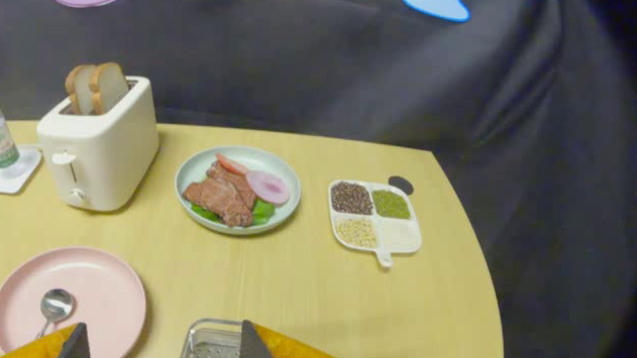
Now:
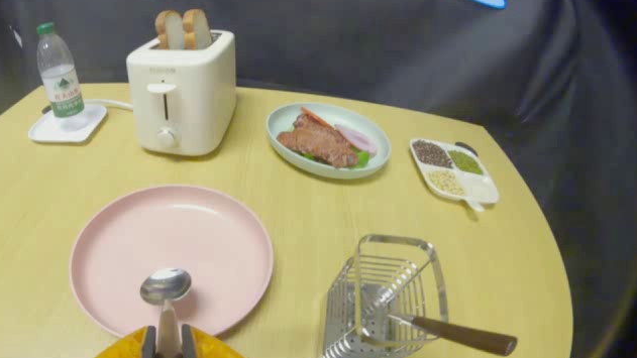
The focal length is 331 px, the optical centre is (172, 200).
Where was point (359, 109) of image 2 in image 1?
[282, 148]
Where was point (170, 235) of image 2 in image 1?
[72, 291]
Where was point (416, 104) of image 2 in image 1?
[356, 132]
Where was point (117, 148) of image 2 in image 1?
[45, 199]
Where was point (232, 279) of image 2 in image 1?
[116, 333]
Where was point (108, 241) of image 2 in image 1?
[25, 294]
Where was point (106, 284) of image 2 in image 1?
[21, 332]
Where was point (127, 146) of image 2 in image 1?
[53, 197]
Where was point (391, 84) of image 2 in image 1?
[331, 111]
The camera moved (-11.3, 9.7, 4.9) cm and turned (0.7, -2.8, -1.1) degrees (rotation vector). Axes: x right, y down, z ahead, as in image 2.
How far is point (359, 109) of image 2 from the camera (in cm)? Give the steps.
Match in image 1: (282, 148)
Lens distortion: too large to triangulate
Depth by eye ≈ 58.0 cm
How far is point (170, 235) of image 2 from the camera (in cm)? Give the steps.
Match in image 1: (72, 291)
Lens distortion: too large to triangulate
Depth by eye ≈ 37.0 cm
